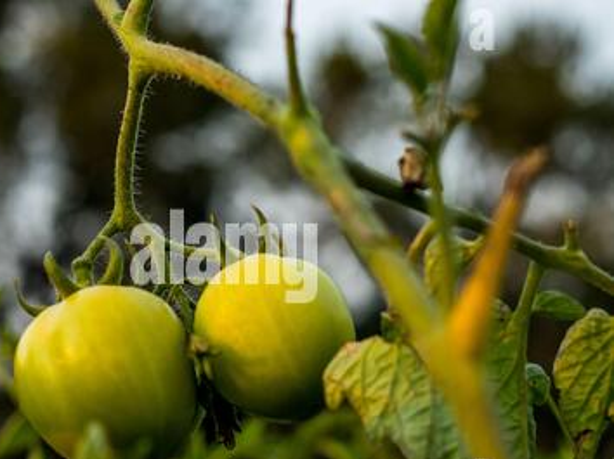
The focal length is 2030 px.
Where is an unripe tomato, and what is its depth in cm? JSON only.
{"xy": [108, 371], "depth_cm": 69.3}
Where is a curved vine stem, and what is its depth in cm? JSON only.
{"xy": [122, 174], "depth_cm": 70.8}
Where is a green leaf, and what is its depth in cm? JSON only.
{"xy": [512, 387], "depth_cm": 68.6}
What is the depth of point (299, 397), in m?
0.71
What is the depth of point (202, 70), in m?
0.58
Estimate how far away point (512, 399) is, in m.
0.68
